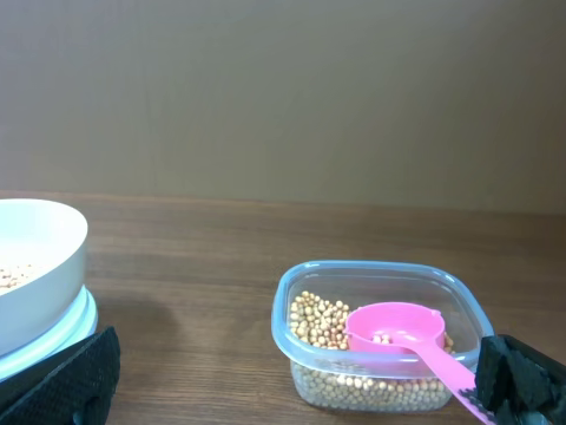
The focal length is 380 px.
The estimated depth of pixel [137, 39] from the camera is 54 cm.
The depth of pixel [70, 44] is 55 cm.
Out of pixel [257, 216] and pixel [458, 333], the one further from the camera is pixel [257, 216].
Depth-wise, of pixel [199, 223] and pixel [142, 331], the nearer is pixel [142, 331].
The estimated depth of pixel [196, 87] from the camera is 56 cm.
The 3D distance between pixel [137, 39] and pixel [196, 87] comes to 10 cm.
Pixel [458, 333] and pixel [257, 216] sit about 34 cm from each other.
